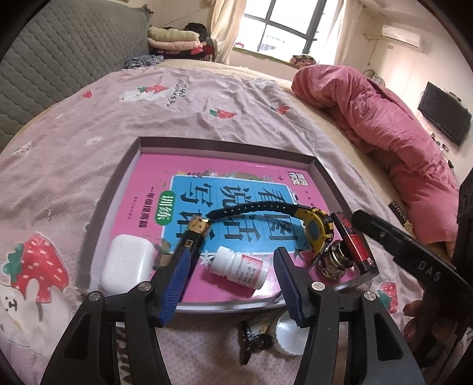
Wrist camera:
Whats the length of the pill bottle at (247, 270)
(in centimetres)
4.5

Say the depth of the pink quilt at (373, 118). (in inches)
18.7

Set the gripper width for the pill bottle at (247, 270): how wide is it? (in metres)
0.026

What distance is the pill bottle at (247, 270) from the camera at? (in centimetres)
13.9

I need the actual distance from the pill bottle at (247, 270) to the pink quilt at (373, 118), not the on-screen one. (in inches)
28.1

